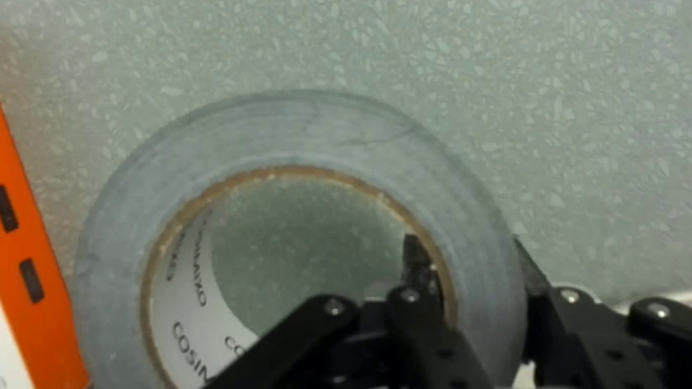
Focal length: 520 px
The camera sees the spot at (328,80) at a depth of 9.5 in.
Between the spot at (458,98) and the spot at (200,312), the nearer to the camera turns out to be the spot at (200,312).
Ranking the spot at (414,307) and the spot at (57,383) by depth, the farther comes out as the spot at (57,383).
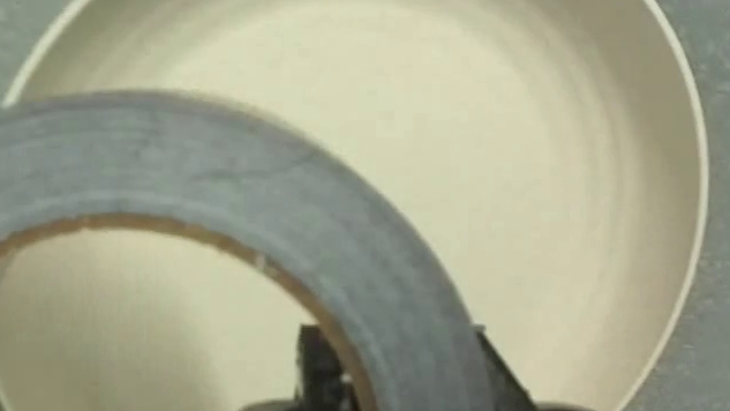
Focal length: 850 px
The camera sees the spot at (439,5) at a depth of 11.7 in.
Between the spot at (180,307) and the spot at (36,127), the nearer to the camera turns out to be the spot at (36,127).
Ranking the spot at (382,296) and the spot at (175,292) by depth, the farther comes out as the spot at (175,292).
